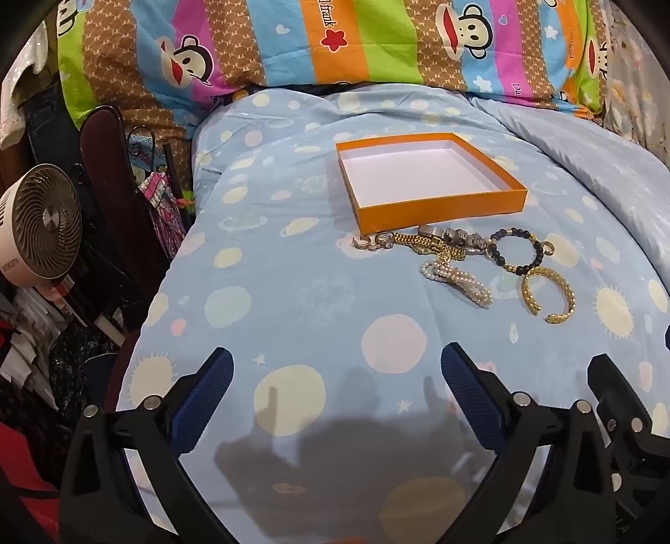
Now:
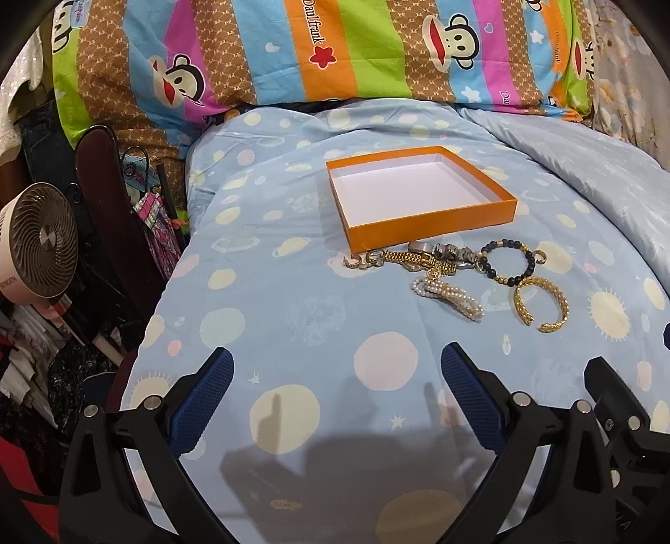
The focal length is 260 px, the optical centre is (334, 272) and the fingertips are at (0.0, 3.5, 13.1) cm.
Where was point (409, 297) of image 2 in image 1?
[418, 281]
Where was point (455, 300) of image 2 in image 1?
[464, 285]
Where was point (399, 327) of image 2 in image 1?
[407, 310]
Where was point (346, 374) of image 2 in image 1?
[353, 357]
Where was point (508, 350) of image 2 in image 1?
[515, 339]
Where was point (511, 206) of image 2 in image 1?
[521, 195]
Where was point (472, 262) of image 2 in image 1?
[482, 249]
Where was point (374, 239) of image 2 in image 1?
[384, 221]
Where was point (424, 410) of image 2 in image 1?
[426, 403]
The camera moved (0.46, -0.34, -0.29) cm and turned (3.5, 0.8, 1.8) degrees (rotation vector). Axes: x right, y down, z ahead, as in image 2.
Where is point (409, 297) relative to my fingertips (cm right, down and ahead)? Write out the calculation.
Match in image 1: (418, 281)
Lens distortion: small
Without the rotation = (418, 281) rotated by (-3.5, -0.8, -1.8) degrees = (415, 294)
Shift in x = 415 - 409 = 6 px, too small to triangulate
Depth ≈ 21.5 cm
Right of the camera ≈ 6.4 cm
Down from the camera ≈ 2.2 cm
Offset = (right, down, depth) - fingertips = (6.4, 2.2, 21.5) - (0.0, 3.5, 13.1) = (6.4, -1.3, 8.4) cm
Between the fingers? no
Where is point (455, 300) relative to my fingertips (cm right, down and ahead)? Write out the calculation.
Match in image 1: (464, 285)
Lens distortion: small
Without the rotation = (464, 285) rotated by (-3.5, -0.8, -1.8) degrees = (461, 297)
Shift in x = 461 - 455 = 6 px, too small to triangulate
Depth ≈ 19.4 cm
Right of the camera ≈ 9.8 cm
Down from the camera ≈ 2.3 cm
Offset = (right, down, depth) - fingertips = (9.8, 2.3, 19.4) - (0.0, 3.5, 13.1) = (9.8, -1.2, 6.3) cm
Between the fingers? no
